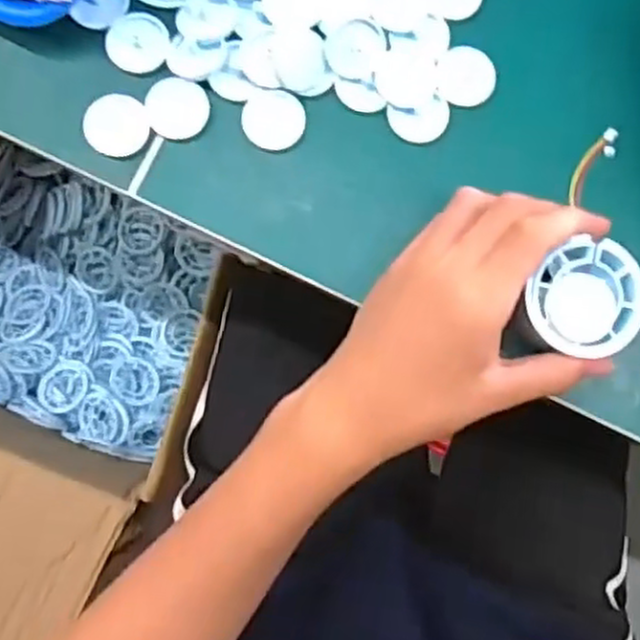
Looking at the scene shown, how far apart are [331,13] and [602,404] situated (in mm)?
248

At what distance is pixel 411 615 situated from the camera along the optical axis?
473mm

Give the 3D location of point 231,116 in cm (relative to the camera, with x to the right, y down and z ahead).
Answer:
(-4.5, -10.8, 38.9)

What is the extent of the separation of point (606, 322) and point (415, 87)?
0.507ft

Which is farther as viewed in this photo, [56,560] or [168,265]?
[168,265]

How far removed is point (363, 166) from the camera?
0.39m

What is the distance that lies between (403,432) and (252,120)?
0.18 m

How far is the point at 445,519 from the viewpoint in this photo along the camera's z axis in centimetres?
62.9

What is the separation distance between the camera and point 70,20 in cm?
38.6

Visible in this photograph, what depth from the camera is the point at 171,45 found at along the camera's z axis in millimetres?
385

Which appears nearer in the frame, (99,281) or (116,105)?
(116,105)

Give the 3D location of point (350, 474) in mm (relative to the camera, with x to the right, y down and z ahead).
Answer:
(16, 70, 350)

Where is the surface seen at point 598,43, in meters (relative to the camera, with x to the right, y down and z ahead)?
(0.153, -0.153, 0.392)

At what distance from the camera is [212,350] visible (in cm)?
68.6

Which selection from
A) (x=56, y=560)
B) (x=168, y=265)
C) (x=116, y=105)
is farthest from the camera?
(x=168, y=265)

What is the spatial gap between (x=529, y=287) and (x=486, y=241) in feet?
0.10

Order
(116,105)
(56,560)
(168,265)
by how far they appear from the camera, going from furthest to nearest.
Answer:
(168,265), (56,560), (116,105)

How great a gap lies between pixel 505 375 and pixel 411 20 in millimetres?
192

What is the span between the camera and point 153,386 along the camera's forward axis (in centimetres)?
89.5

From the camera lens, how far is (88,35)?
0.39 m

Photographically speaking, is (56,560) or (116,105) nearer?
(116,105)

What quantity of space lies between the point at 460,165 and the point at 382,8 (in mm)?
92

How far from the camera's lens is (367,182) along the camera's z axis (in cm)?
39.0
